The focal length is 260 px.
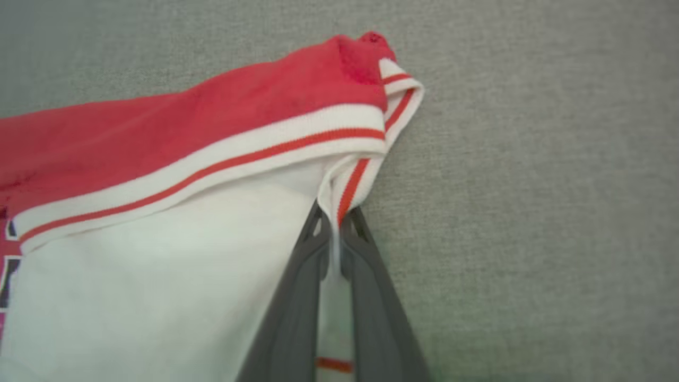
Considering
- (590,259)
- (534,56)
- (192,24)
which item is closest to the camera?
(590,259)

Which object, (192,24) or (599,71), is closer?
(599,71)

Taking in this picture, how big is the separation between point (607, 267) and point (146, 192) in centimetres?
18.5

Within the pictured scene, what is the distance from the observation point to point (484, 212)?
10.2cm

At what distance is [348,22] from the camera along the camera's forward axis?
131 millimetres

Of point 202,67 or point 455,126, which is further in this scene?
point 202,67

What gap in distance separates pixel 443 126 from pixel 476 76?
30 mm

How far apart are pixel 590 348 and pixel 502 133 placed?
88mm

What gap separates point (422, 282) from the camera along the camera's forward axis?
0.326 ft

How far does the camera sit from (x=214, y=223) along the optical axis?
0.349 feet

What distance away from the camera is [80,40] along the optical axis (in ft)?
0.51

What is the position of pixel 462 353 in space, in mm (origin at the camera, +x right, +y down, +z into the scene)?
(46, 61, 94)

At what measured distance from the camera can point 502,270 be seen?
9.8 centimetres

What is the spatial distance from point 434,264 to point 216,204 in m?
0.09

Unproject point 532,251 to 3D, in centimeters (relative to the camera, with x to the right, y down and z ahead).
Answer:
(7.4, 2.4, 9.8)

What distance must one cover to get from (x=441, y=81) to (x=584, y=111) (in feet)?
0.20

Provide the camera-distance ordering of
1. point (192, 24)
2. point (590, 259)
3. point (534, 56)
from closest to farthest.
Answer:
point (590, 259) → point (534, 56) → point (192, 24)

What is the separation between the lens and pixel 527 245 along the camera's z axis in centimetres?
9.8

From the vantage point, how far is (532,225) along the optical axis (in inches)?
3.93

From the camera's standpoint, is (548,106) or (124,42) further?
(124,42)

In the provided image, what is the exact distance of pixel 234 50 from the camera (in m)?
0.13

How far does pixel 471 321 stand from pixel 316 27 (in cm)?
15.0

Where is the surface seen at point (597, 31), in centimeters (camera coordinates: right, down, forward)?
(12.4, -7.5, 11.7)
